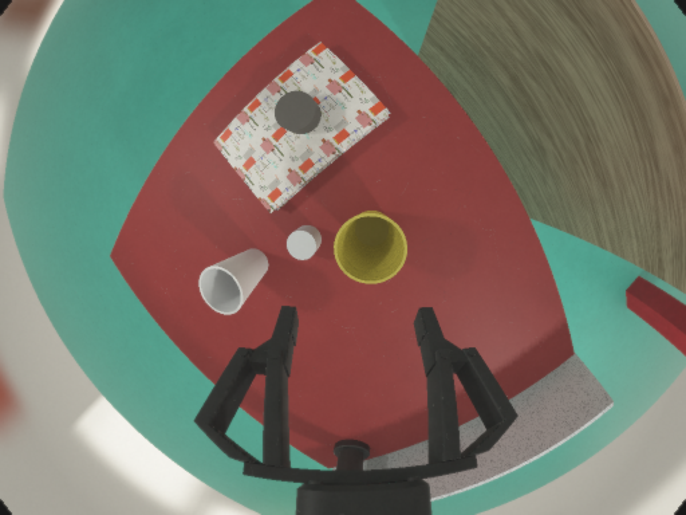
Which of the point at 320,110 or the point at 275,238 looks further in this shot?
the point at 275,238

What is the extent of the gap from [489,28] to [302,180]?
58.9 centimetres

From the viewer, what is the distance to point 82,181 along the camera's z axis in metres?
1.203

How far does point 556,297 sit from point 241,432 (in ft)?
7.645

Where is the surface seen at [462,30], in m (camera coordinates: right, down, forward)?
(0.320, -0.606, 0.454)

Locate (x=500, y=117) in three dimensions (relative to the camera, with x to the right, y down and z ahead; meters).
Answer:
(0.508, -0.452, 0.649)

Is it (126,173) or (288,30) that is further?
(126,173)

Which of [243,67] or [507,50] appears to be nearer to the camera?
[243,67]

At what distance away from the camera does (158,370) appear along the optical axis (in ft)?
5.422

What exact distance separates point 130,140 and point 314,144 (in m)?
1.545

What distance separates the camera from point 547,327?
36.7 cm

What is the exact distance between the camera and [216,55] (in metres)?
0.891

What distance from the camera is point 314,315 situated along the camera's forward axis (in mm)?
410

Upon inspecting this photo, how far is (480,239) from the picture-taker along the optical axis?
338mm

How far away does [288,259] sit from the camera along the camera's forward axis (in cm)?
38.4

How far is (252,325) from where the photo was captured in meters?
0.434

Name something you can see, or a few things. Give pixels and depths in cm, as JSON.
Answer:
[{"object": "cylinder", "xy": [303, 242], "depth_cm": 33.6}, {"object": "book", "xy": [299, 154], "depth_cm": 30.9}, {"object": "cup", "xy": [370, 247], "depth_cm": 35.3}]

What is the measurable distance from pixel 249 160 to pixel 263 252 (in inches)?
5.55
